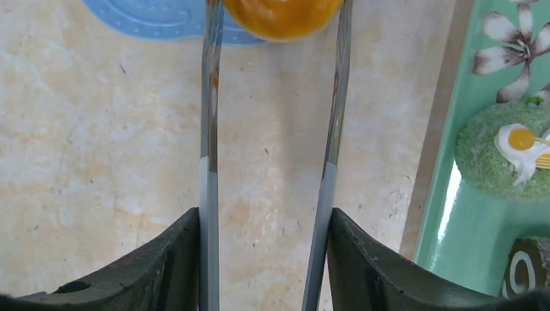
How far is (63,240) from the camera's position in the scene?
0.275m

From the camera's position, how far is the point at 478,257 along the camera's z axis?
217 mm

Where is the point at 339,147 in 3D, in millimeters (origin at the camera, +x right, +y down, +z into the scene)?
(39, -5, 225)

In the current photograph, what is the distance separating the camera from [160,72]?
0.243 meters

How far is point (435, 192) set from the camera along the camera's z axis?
8.58 inches

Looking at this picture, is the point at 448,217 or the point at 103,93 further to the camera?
the point at 103,93

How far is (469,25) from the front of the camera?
0.668 ft

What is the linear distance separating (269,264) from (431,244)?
4.13 inches

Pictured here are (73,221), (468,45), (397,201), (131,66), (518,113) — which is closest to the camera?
(518,113)

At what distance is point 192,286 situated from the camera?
0.388 ft

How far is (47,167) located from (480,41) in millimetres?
299

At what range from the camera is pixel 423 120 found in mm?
216

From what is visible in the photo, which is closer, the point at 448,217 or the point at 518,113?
the point at 518,113

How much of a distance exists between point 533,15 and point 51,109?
309 mm

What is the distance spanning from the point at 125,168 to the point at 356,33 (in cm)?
17.8

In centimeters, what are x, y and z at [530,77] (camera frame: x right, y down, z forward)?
(14.0, -4.3, 19.9)

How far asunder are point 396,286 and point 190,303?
0.071m

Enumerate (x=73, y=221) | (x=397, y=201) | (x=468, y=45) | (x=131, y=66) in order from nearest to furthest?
(x=468, y=45)
(x=397, y=201)
(x=131, y=66)
(x=73, y=221)

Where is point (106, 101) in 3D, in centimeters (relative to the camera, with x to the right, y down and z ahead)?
(-11.6, -3.7, 25.3)

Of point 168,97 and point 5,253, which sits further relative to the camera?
point 5,253

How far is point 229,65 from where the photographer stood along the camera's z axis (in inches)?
9.21

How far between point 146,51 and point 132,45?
0.011 meters

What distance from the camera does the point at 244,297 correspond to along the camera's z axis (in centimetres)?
25.3
